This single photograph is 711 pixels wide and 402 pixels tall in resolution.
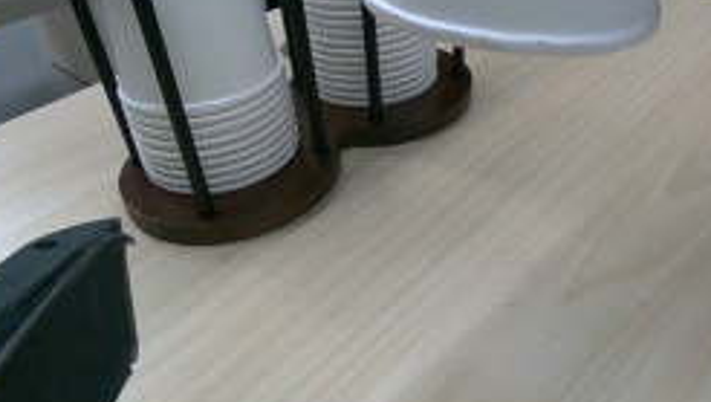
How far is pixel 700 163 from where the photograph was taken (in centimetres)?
28.7

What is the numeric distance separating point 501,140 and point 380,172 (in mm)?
67

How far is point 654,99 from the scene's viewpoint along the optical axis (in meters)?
0.34

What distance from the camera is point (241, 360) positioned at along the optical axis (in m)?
0.22

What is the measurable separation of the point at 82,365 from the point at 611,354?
182 mm

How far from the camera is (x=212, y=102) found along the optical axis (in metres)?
0.26

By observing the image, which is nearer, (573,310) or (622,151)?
(573,310)

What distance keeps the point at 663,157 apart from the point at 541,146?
5.7 cm

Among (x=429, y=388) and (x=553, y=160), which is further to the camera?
(x=553, y=160)

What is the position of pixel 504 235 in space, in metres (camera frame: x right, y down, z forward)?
(0.063, 0.015, 0.261)

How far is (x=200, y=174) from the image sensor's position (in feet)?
0.86

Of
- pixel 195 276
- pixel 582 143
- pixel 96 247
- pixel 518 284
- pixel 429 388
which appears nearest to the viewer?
pixel 96 247

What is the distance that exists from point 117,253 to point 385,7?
9.5cm

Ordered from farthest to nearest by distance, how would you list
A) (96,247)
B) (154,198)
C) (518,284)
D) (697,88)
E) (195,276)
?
(697,88) > (154,198) > (195,276) > (518,284) > (96,247)

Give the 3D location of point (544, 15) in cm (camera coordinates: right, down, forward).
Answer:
(4.1, -4.0, 13.2)

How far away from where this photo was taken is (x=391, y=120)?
1.066 feet

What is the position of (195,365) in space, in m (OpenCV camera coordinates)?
(-0.056, 0.058, 0.224)

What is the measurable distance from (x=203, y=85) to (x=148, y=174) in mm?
63

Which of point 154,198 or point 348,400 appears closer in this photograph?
point 348,400

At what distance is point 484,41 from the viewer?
0.449ft

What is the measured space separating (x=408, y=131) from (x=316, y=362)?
145 mm

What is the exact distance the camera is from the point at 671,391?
7.65 inches

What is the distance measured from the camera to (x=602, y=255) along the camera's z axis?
0.806 feet
